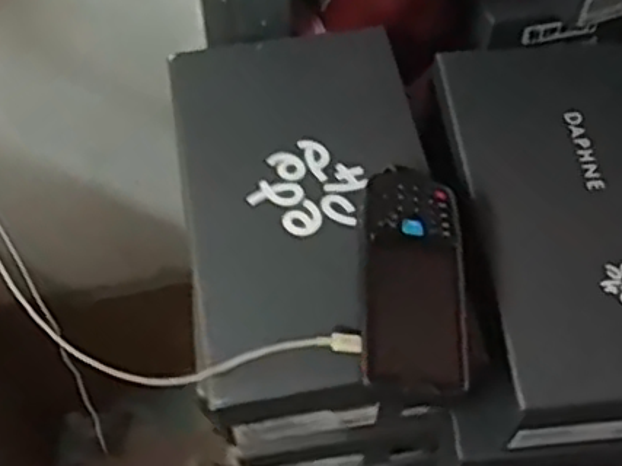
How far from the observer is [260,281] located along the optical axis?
610mm

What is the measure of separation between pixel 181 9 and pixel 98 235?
0.386 meters

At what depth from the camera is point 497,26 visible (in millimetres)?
720

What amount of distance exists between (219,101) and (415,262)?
200mm

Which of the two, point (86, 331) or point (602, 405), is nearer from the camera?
point (602, 405)

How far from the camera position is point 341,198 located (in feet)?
1.975

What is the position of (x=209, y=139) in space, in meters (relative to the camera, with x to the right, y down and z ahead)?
(-0.074, -0.068, 0.616)

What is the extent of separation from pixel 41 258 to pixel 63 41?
1.252ft

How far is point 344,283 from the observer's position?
0.602 m

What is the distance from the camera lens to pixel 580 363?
55.0 centimetres

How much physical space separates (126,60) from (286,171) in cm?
27.2

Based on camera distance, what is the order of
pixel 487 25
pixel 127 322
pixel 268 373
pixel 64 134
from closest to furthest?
pixel 268 373
pixel 487 25
pixel 64 134
pixel 127 322

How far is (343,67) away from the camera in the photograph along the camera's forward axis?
0.659 m

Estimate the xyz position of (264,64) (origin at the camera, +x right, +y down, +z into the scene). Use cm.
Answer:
(-3.6, -13.1, 66.0)

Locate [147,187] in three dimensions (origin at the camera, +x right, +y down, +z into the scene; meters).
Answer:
(-0.180, -0.051, 0.937)

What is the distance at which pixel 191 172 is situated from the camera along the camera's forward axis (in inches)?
23.74

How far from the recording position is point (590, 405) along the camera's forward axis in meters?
0.536

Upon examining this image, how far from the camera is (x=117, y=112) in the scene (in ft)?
2.818

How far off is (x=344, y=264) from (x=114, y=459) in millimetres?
788

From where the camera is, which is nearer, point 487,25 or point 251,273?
point 251,273

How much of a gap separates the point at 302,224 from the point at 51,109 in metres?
0.369

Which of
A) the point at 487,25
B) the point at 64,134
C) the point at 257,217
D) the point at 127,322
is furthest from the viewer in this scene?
the point at 127,322

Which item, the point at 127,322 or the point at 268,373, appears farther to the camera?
the point at 127,322
